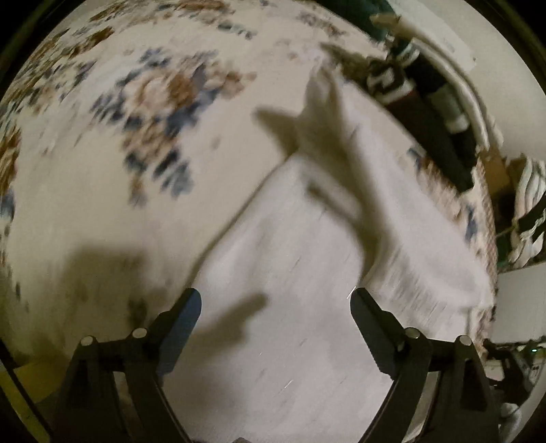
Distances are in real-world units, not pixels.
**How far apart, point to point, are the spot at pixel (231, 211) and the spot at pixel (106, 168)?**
13.1 cm

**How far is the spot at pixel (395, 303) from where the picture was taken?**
18.7 cm

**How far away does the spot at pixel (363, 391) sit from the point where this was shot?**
16.5 cm

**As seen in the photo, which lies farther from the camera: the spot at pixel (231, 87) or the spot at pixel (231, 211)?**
the spot at pixel (231, 87)

